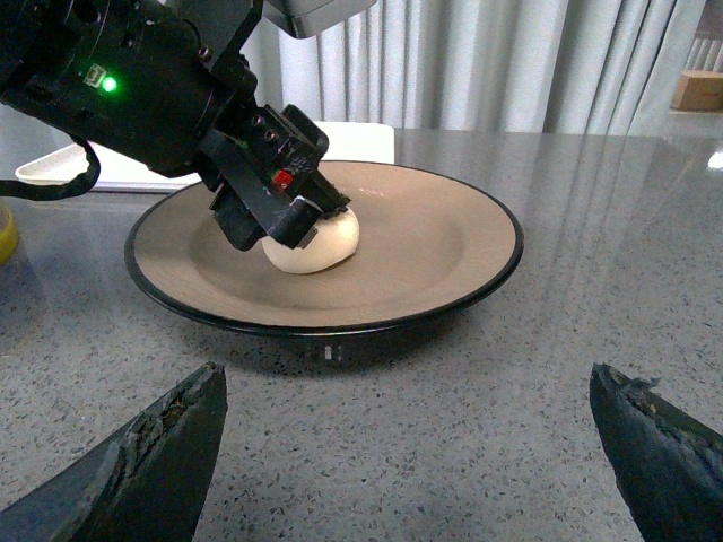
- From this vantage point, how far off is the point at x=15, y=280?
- 29.7 centimeters
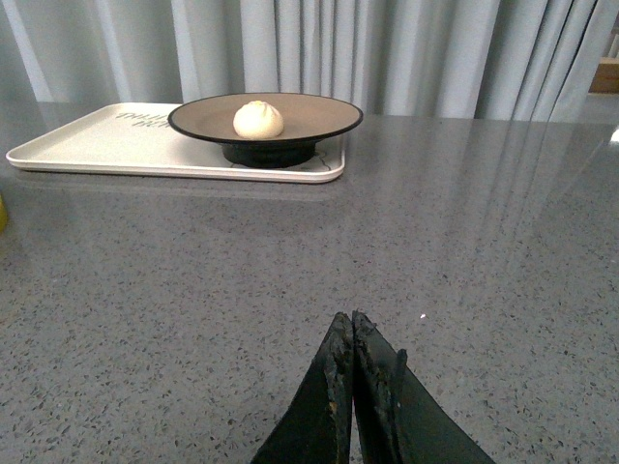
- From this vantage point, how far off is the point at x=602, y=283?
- 27.2 centimeters
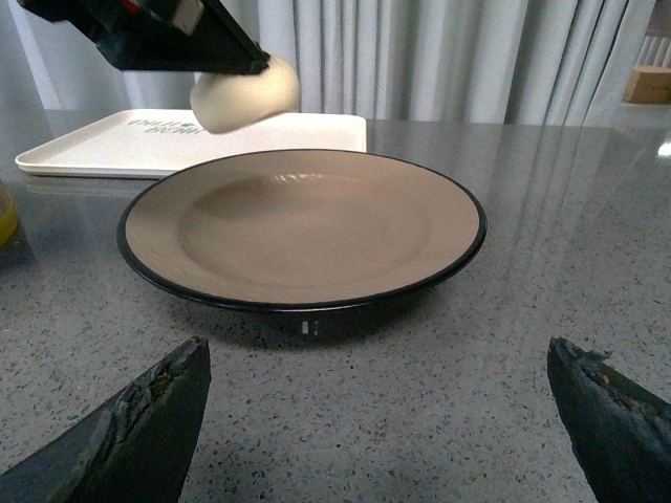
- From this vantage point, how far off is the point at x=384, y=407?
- 19.1 centimeters
